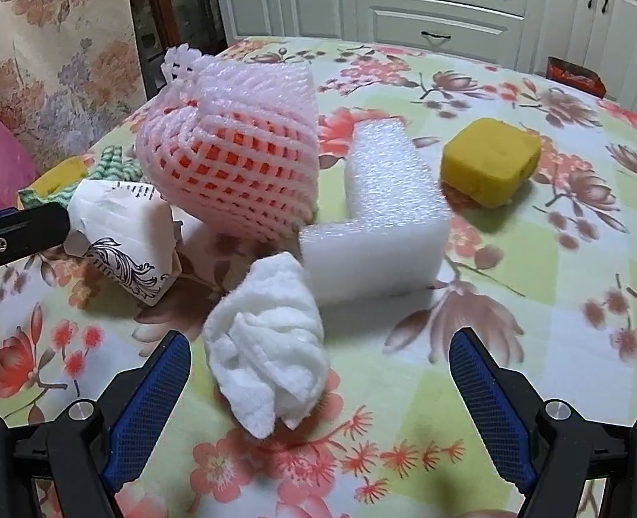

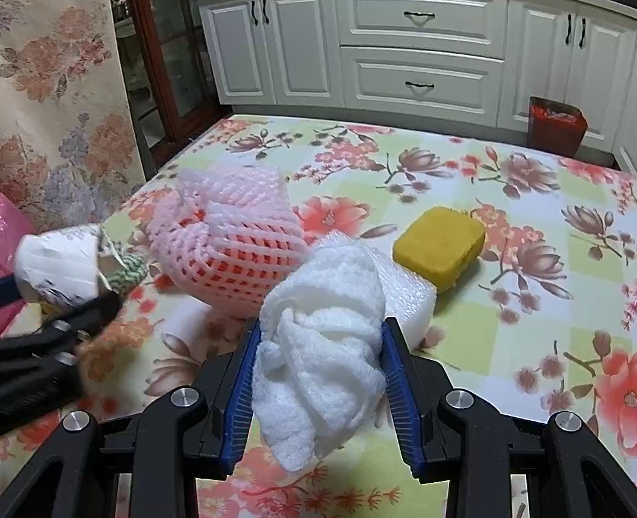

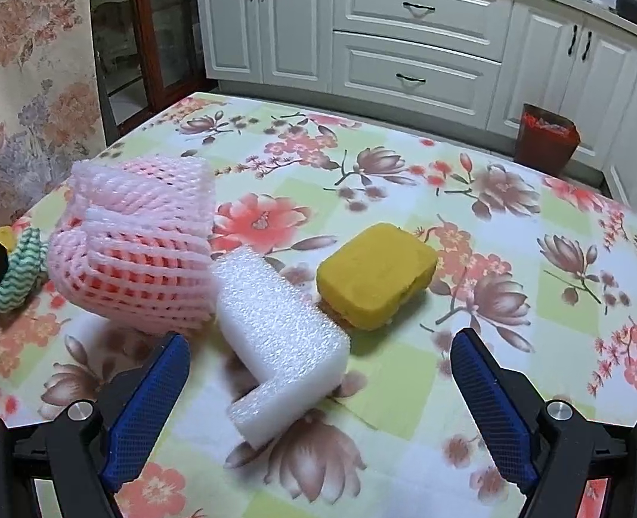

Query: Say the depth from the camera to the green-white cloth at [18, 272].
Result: The camera is 8.2 inches from the green-white cloth at [18, 272].
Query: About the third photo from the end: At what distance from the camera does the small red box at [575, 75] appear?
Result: Roughly 40.5 inches.
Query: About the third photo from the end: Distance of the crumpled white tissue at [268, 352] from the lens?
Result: I'd estimate 5.0 inches.
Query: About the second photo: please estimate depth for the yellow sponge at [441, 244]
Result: About 9.7 inches from the camera.
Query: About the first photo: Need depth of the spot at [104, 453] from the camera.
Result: Its depth is about 2.5 inches.
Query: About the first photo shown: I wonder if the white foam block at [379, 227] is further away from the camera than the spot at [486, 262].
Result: No.
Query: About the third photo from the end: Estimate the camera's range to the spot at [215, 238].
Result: Roughly 8.5 inches.
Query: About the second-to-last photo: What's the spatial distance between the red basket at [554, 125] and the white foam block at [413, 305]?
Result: I get 53.9 inches.
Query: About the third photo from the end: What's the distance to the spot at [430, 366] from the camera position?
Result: The spot at [430, 366] sits about 6.2 inches away.
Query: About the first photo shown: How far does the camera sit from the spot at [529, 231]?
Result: That's 7.8 inches.
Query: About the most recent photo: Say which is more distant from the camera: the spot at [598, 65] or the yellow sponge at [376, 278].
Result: My answer is the spot at [598, 65].
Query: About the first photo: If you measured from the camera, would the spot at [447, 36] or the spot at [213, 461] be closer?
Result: That would be the spot at [213, 461].
